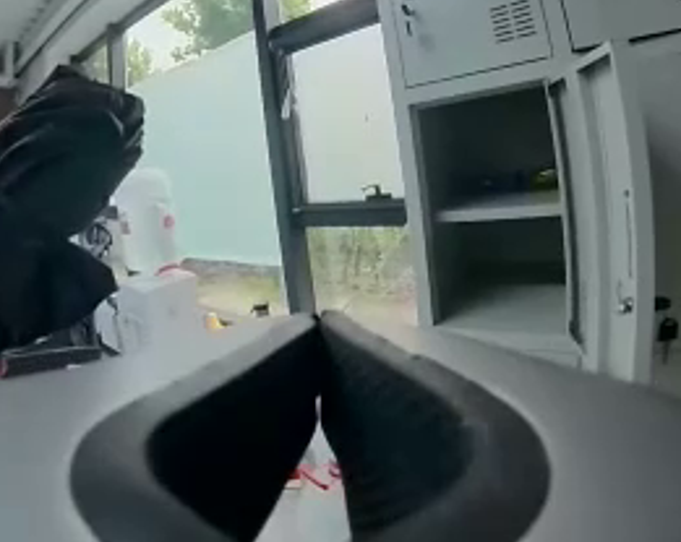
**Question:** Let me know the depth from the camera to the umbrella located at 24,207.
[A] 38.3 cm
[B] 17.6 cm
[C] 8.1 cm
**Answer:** B

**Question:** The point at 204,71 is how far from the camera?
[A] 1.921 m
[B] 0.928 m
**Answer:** A

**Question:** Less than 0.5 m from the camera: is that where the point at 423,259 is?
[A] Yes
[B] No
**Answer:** B

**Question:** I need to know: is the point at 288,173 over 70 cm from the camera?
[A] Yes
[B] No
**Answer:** A

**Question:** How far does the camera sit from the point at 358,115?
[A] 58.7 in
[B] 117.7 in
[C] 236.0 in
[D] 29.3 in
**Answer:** A

